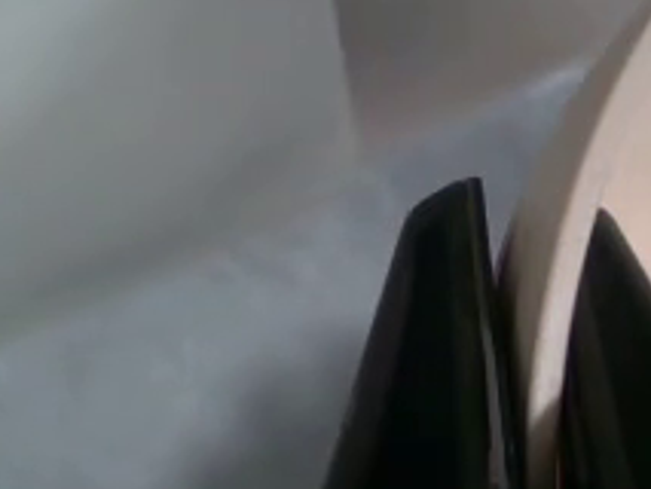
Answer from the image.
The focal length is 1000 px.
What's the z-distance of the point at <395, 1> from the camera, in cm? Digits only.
56.4

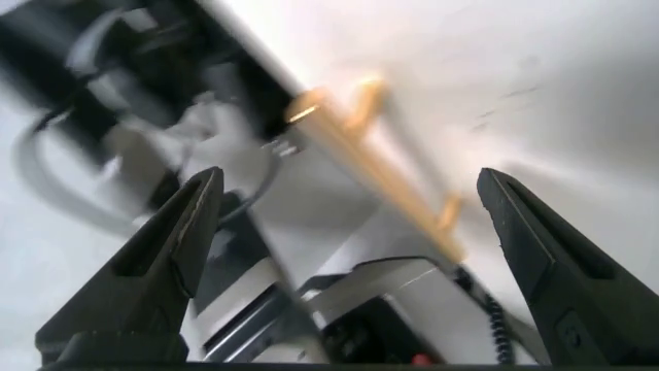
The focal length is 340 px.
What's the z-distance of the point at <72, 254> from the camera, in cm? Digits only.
63.6

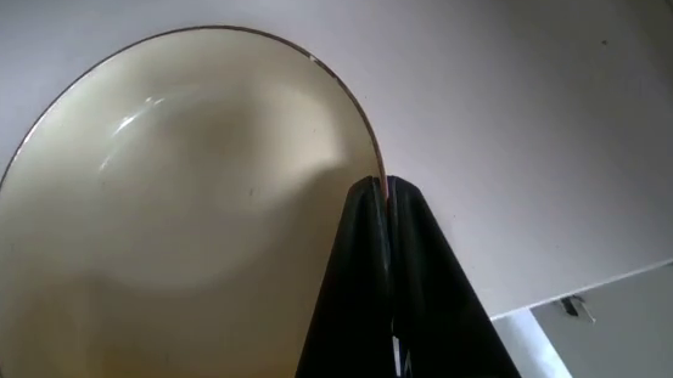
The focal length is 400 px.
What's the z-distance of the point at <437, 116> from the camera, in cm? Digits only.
14.8

